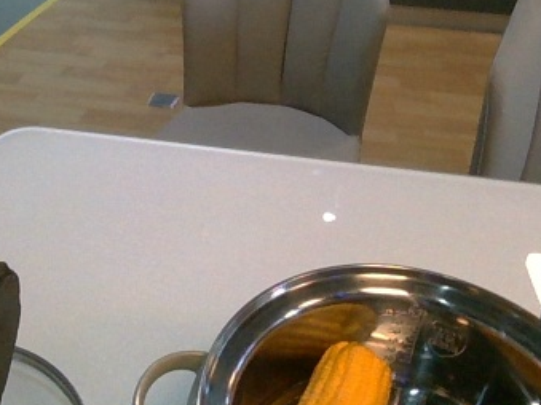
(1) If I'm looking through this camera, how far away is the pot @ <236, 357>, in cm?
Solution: 37.4 cm
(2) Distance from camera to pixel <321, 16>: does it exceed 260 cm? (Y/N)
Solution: N
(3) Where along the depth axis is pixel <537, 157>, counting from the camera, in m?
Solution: 1.159 m
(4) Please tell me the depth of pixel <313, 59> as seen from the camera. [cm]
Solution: 145.1 cm
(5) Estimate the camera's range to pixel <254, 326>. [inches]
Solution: 15.3 in
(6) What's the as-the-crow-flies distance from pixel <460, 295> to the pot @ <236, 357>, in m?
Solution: 0.155 m
